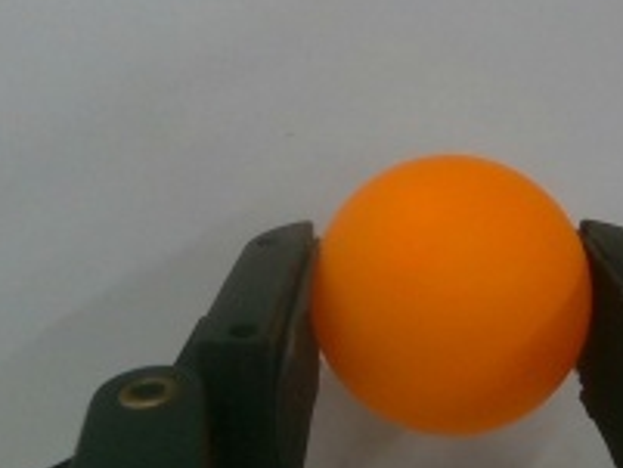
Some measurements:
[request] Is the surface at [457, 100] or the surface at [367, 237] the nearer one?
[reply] the surface at [367, 237]
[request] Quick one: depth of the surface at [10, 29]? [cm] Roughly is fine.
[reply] The surface at [10, 29] sits about 17 centimetres away.
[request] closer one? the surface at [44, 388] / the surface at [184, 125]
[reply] The surface at [44, 388], I think.
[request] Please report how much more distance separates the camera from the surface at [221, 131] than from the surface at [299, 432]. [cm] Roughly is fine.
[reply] I'd say 7 centimetres.
